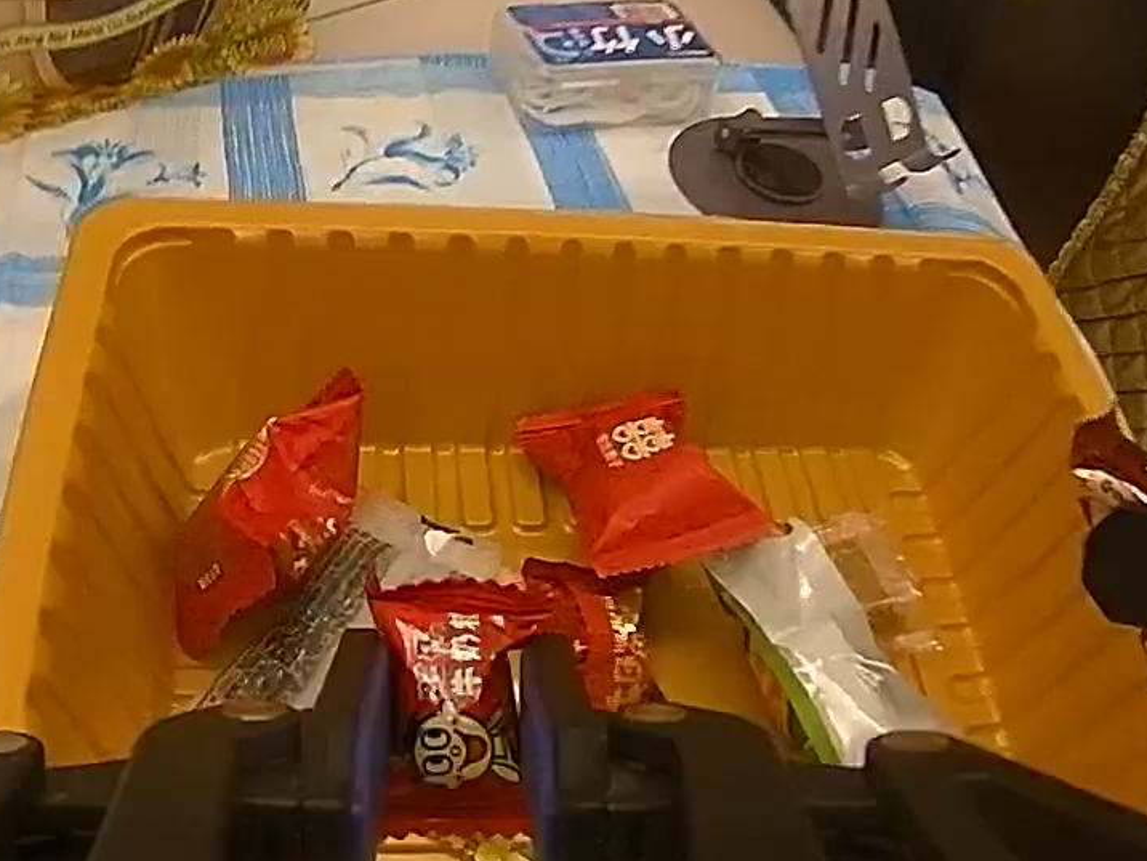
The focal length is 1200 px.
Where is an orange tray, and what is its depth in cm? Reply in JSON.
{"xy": [913, 384], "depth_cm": 34.3}
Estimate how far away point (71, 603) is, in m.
0.232
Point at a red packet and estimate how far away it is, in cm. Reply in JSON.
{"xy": [255, 536], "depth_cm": 26.7}
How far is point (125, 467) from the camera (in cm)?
27.8
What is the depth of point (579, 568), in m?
0.290
